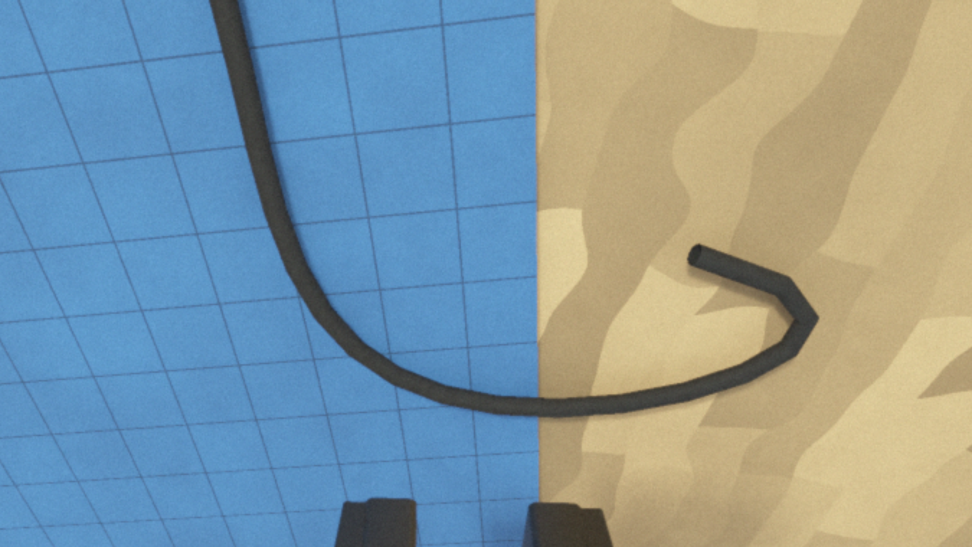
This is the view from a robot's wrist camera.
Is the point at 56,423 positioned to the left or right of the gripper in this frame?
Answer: Looks like left.
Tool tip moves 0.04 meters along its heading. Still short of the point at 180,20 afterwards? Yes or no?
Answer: yes
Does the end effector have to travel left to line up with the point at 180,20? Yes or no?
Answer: yes
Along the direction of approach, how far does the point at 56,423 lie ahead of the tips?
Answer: The point at 56,423 is 2.8 inches ahead.
